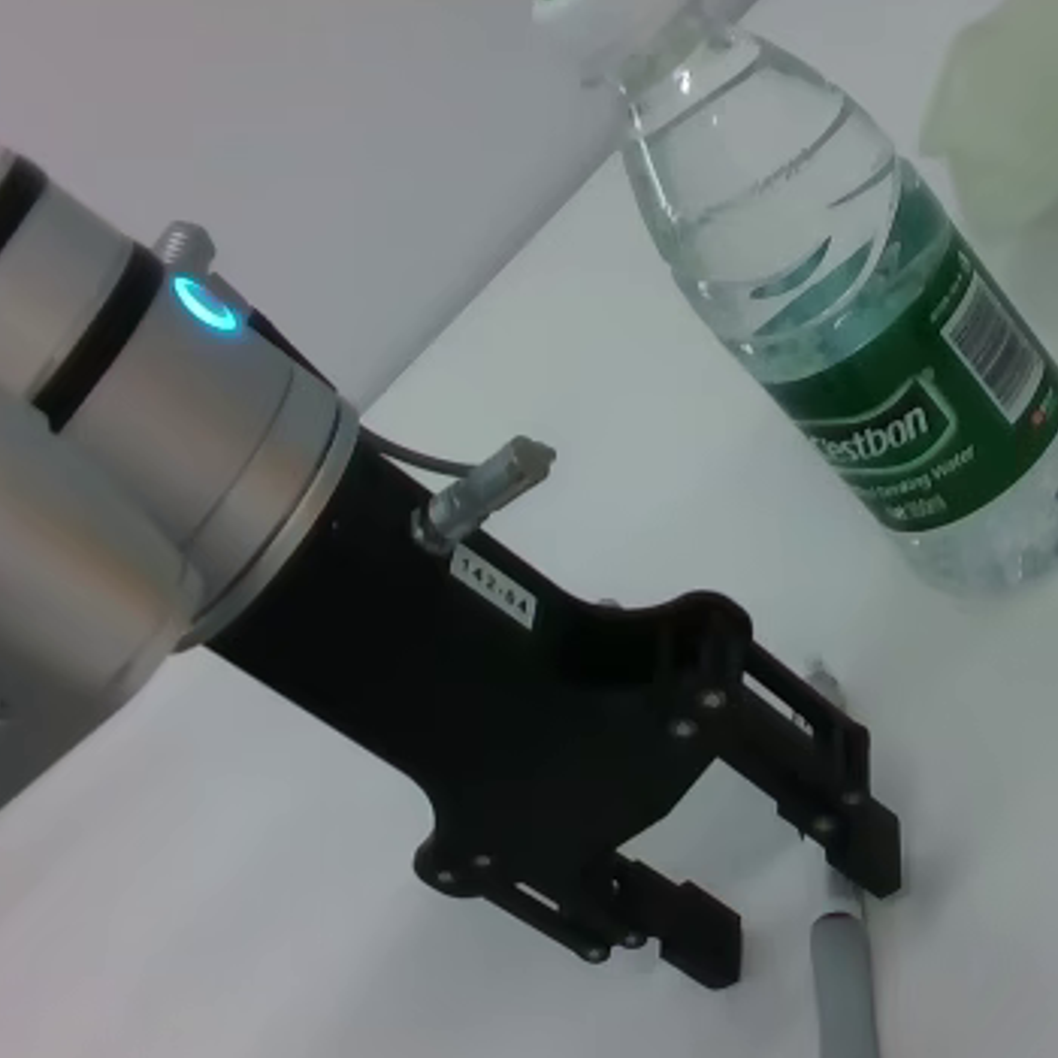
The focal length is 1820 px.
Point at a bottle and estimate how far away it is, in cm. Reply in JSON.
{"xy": [805, 237], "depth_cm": 39.7}
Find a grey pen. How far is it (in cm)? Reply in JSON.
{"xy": [844, 959], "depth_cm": 39.5}
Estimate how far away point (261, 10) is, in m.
0.811
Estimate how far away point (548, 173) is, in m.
0.897
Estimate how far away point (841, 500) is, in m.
0.536
